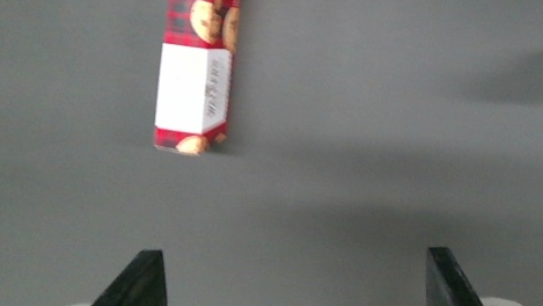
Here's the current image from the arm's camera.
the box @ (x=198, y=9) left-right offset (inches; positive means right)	-4
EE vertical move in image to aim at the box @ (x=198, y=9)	up
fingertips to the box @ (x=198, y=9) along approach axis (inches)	10
